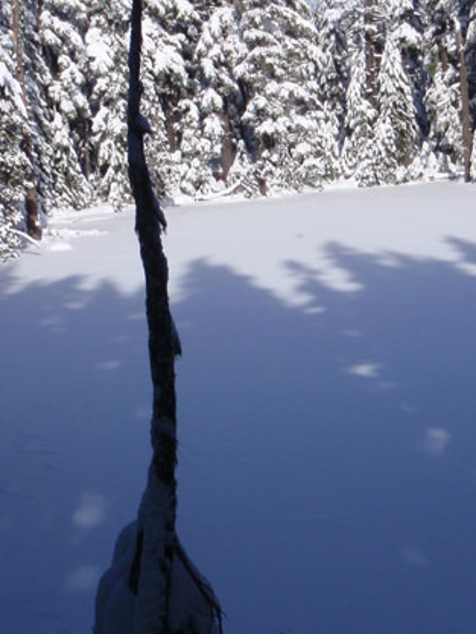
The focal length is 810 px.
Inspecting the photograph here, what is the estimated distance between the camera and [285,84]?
35.8m

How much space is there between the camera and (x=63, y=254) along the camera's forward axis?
23.6m

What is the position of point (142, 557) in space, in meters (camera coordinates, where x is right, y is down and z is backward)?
(-0.30, 0.76, -2.64)

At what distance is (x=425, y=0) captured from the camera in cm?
3737

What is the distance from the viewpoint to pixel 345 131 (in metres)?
45.4

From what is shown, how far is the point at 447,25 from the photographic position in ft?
122

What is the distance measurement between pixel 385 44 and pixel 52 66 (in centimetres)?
1574

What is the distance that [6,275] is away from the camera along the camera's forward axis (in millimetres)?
20777

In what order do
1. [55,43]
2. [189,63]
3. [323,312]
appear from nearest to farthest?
[323,312] < [55,43] < [189,63]

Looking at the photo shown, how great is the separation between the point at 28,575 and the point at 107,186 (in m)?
28.8

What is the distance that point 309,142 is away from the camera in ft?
124

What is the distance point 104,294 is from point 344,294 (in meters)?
5.26

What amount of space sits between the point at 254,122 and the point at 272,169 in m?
2.36

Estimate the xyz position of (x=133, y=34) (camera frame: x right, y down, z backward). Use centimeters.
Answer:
(-31, -84, -241)

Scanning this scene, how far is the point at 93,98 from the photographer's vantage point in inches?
1351

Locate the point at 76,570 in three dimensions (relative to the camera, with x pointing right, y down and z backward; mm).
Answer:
(-1364, 2162, -7122)

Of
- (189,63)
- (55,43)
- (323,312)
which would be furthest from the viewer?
(189,63)

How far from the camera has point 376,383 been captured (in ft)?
36.2

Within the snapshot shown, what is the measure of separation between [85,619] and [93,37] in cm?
2976

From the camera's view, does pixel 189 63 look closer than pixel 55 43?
No

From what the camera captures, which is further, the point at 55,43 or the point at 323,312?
the point at 55,43

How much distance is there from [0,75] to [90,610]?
1765 cm
